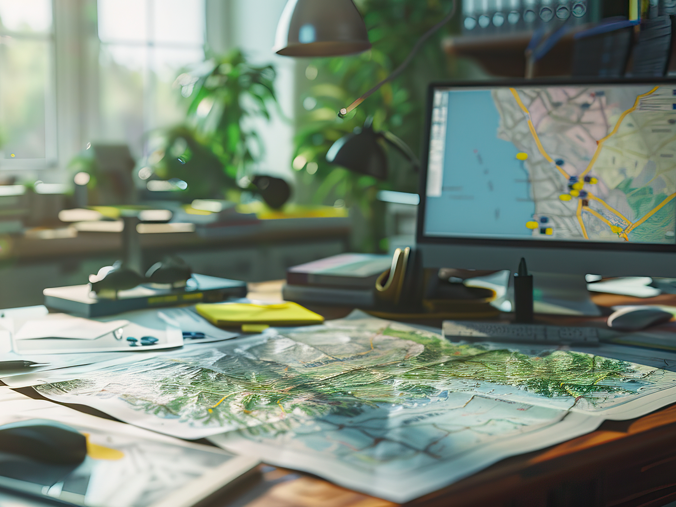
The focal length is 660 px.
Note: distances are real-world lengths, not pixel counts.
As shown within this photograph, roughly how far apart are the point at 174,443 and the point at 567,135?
89 cm

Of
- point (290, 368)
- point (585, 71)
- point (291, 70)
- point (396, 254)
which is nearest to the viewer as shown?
point (290, 368)

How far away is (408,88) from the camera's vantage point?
3426 mm

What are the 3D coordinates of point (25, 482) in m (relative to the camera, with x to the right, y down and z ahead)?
(-0.24, 0.18, 0.52)

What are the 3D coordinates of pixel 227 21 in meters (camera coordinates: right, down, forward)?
(-0.64, -1.35, 3.87)

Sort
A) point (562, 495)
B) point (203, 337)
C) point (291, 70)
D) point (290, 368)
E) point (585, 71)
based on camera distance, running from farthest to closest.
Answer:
point (291, 70), point (585, 71), point (203, 337), point (290, 368), point (562, 495)

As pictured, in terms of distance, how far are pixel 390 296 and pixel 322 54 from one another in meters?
0.60

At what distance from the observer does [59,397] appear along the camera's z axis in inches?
28.6

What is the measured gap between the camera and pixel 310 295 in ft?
4.30

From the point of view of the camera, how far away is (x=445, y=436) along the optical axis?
1.96ft

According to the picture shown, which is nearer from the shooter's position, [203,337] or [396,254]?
[203,337]

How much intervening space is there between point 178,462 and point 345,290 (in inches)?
29.9

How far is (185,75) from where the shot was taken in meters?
3.37

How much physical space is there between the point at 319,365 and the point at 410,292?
0.39 m

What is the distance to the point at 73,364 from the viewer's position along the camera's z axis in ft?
2.81

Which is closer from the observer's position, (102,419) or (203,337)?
(102,419)

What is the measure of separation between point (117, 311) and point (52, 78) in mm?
2478

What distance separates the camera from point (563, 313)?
1.19 metres

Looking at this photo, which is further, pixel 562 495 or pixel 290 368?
pixel 290 368

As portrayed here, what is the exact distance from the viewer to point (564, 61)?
258 cm

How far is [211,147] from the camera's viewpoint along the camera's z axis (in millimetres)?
2981

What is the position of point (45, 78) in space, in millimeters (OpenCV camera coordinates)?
(-1409, -845, 3226)

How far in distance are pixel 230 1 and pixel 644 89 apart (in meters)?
3.18
